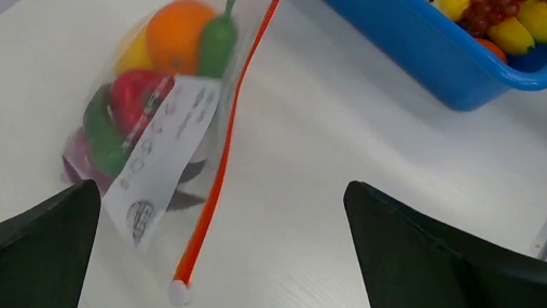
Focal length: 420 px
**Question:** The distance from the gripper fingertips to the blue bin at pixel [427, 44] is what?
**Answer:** 41.6 centimetres.

